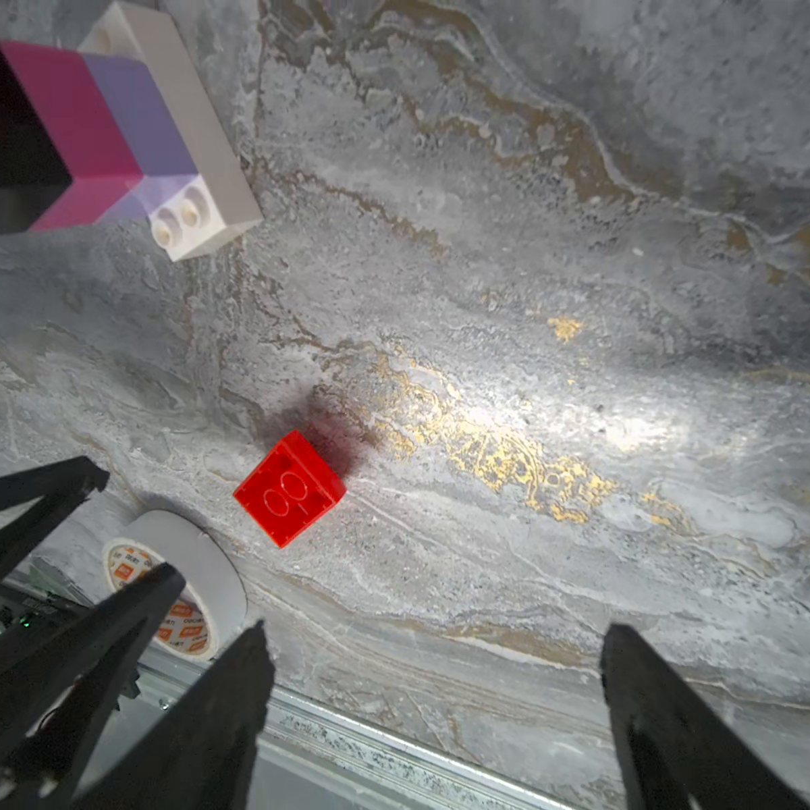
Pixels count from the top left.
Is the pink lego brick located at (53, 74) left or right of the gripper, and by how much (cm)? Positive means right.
-9.9
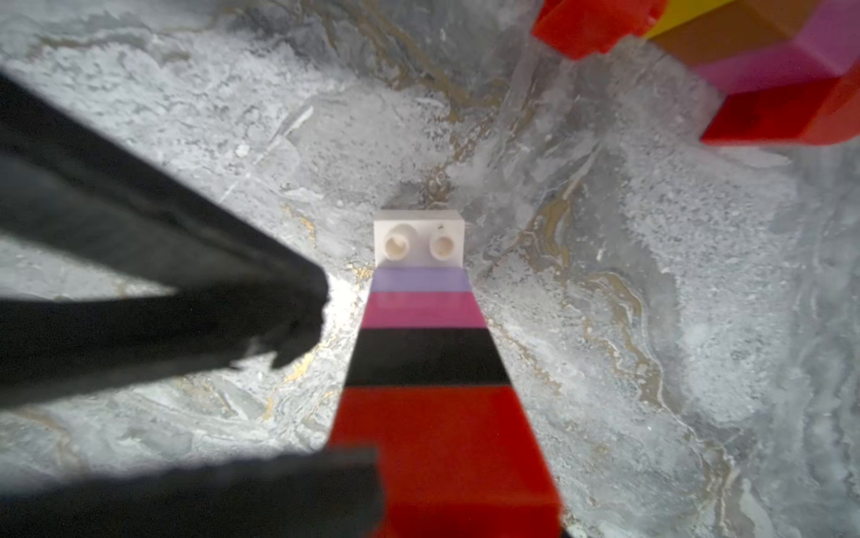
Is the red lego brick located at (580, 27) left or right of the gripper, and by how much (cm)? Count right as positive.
4.7
